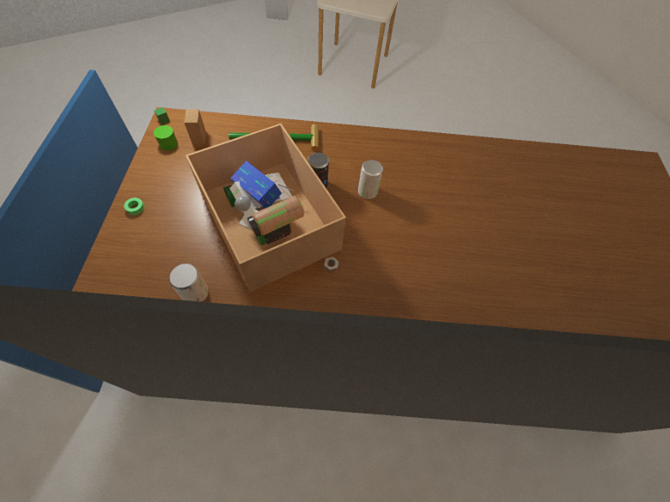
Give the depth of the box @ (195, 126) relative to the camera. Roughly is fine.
1.3 m
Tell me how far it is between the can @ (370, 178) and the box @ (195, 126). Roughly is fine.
0.6 m
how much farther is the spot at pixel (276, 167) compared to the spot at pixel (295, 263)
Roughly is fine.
0.2 m
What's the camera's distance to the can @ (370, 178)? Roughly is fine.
1.1 m
